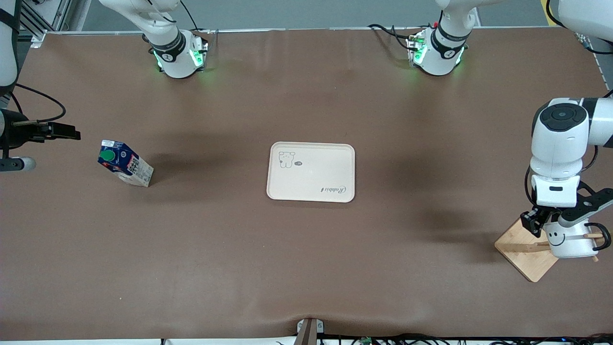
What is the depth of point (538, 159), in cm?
65.4
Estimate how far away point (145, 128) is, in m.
1.209
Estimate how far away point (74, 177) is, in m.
1.144
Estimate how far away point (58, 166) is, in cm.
116.0
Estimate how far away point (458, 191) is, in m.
1.094
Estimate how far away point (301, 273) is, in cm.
101.3
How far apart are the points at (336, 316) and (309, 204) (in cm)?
35.8
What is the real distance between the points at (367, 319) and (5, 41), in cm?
103.1
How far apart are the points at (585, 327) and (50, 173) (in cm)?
183.2
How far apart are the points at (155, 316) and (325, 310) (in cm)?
52.3
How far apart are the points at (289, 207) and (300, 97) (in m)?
0.441
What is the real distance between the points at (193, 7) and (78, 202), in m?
1.925
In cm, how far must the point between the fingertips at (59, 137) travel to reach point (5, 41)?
32.0
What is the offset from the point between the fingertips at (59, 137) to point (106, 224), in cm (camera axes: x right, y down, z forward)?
-7.9, 26.5, 30.8
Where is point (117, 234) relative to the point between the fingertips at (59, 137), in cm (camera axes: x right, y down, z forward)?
-3.5, 29.4, 29.7
